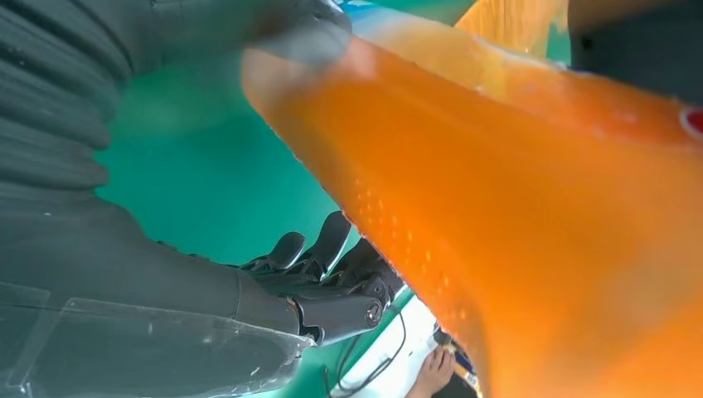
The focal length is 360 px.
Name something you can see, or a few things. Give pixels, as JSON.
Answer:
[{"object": "bottle", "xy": [530, 190]}]

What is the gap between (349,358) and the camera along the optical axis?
0.65 metres

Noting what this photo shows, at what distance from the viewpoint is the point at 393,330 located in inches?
28.47

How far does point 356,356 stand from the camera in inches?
26.17

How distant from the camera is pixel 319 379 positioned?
612mm
